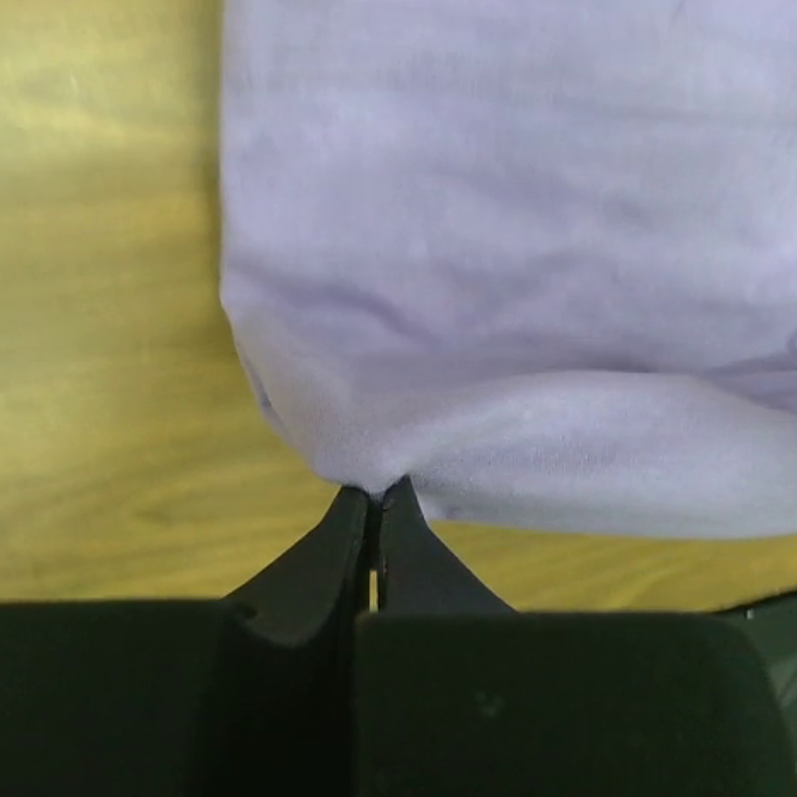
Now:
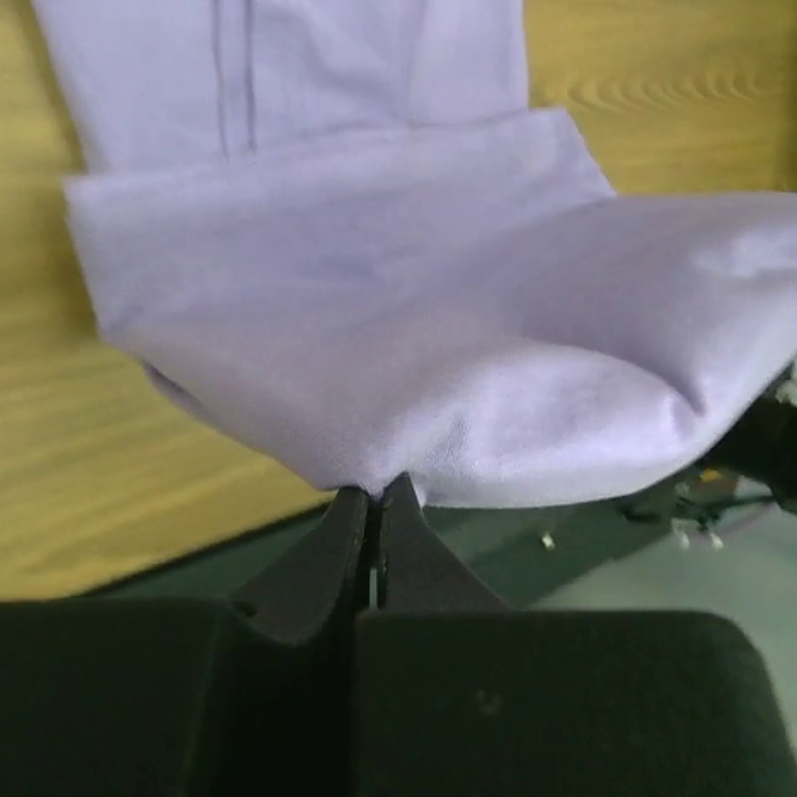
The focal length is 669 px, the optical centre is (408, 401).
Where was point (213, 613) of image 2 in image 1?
on the gripper
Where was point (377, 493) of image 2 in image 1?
on the gripper
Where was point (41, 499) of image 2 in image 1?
hidden
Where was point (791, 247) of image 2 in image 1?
out of view
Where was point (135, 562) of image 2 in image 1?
hidden
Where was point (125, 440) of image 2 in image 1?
hidden
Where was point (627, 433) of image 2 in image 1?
moved
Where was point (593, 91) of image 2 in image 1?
out of view
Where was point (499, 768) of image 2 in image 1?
on the gripper
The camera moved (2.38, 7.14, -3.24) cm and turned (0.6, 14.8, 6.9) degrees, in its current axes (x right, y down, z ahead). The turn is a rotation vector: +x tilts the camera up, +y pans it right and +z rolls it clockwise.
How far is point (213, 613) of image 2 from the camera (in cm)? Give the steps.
In image 1: it moves with the camera, so can't triangulate
Depth ≈ 3.5 cm
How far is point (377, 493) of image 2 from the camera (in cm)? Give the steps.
In image 1: it moves with the camera, so can't triangulate
Depth ≈ 12.9 cm
